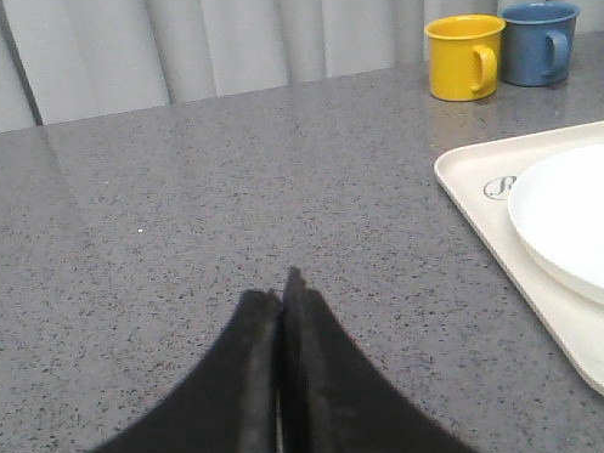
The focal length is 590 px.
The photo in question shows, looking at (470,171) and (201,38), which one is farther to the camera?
(201,38)

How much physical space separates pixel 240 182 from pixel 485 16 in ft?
1.03

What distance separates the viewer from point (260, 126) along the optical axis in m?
0.62

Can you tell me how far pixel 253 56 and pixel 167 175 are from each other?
220mm

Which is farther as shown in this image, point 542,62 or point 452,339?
point 542,62

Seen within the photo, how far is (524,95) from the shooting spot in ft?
1.98

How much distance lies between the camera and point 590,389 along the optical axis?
0.972 ft

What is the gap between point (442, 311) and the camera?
35.1 centimetres

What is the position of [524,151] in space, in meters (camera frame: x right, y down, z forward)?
(0.182, -0.062, 0.494)

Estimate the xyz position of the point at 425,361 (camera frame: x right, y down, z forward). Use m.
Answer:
(0.065, 0.071, 0.321)

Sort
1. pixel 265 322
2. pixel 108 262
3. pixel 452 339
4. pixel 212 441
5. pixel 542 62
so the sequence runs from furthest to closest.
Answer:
pixel 542 62 → pixel 108 262 → pixel 452 339 → pixel 265 322 → pixel 212 441

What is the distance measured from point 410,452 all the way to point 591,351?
282 millimetres

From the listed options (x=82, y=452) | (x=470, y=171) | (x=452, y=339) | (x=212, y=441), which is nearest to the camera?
(x=212, y=441)

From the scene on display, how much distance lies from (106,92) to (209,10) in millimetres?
155

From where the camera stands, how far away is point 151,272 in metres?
0.42

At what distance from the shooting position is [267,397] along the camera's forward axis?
0.265ft

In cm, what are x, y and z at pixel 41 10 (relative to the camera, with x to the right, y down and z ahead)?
(-27.9, -23.2, 62.5)

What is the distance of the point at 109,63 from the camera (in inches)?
26.25

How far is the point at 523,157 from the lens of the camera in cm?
48.8

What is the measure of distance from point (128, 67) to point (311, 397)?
655 millimetres

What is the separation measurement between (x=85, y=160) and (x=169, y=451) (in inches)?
22.61

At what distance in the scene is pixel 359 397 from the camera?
0.08m

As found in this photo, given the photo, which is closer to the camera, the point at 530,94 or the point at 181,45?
the point at 530,94
